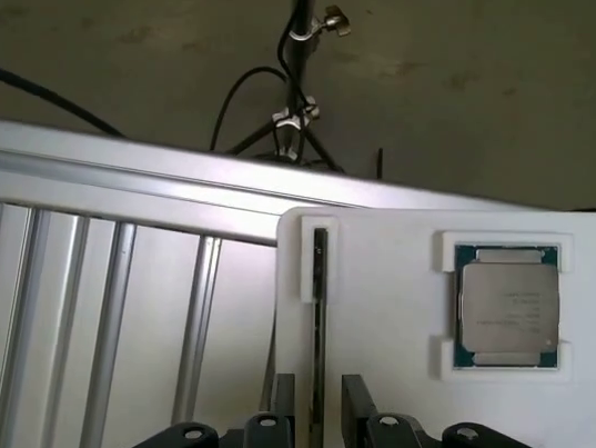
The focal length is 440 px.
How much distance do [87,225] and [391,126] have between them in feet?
3.193

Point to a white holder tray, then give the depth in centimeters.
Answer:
[389,287], 19.7 centimeters

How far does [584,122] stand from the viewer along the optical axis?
3.679ft

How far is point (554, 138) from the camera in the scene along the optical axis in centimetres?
111.2

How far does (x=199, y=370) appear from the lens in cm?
19.9

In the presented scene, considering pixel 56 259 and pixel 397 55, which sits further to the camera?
pixel 397 55

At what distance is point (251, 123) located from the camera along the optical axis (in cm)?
105.9

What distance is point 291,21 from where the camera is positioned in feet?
1.254

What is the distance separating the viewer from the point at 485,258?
18.8cm

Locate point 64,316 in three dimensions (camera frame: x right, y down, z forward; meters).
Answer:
(-0.107, 0.042, 0.196)

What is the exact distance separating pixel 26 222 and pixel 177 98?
0.921 metres

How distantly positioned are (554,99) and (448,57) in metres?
0.292

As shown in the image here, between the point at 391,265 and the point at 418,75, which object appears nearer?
the point at 391,265

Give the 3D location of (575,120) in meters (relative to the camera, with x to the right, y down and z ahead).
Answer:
(0.707, -0.263, 1.120)

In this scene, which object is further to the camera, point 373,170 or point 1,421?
point 373,170

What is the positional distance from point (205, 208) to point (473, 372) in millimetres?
139

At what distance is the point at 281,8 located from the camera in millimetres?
1085

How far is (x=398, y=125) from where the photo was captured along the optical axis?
3.557 feet

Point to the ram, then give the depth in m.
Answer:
[319,287], 0.176 m

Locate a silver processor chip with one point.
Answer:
[509,307]
